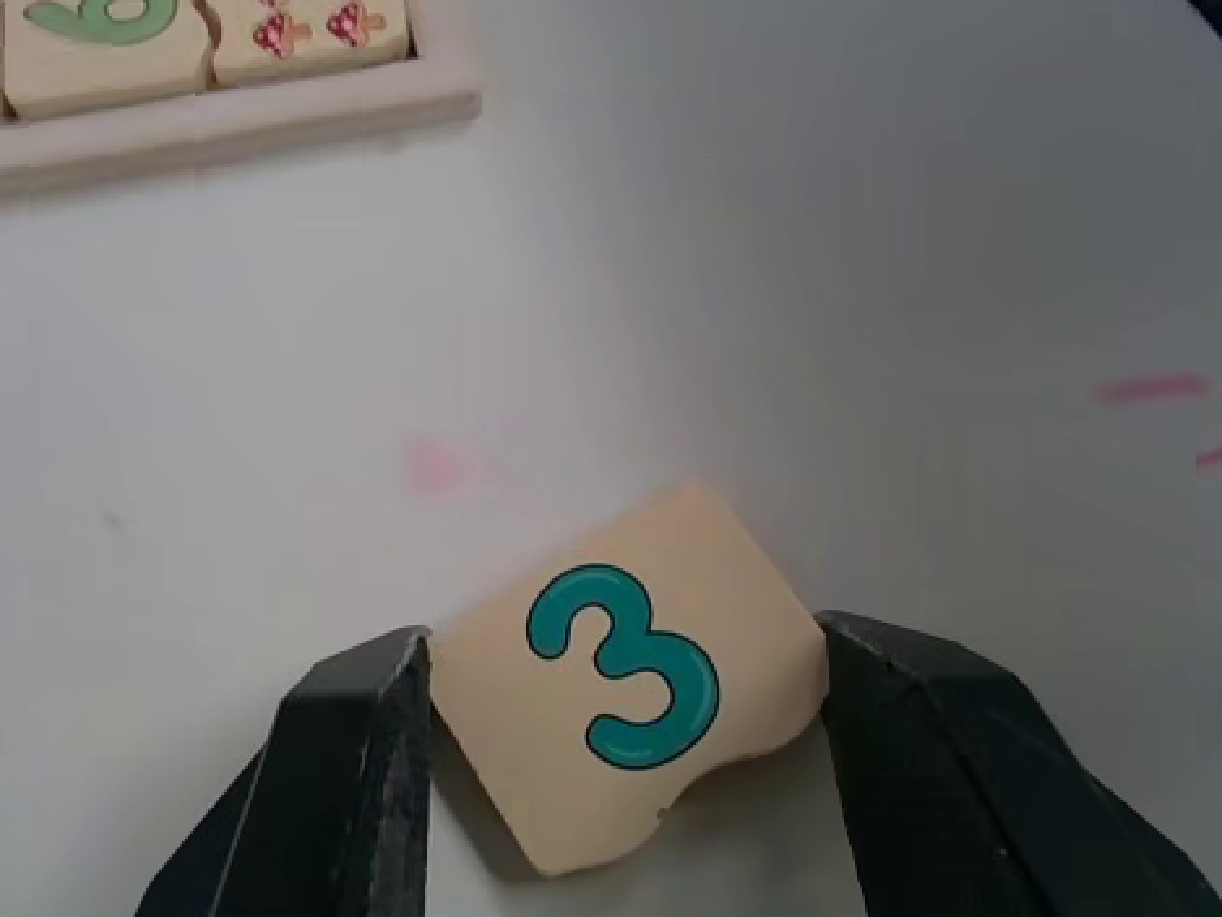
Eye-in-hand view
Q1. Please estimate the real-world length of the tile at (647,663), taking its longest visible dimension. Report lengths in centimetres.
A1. 3.7

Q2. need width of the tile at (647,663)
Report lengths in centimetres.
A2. 2.6

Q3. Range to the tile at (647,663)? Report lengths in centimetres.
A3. 10.2

